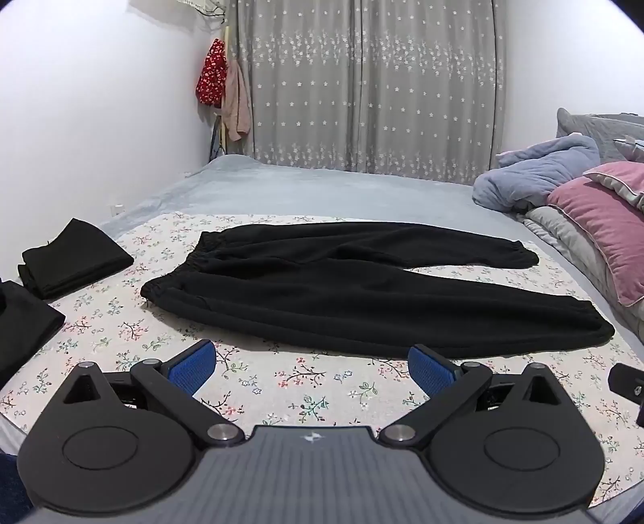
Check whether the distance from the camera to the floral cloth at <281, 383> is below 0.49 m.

Yep.

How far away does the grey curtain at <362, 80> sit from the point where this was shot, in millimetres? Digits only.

1918

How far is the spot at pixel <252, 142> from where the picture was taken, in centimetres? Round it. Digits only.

230

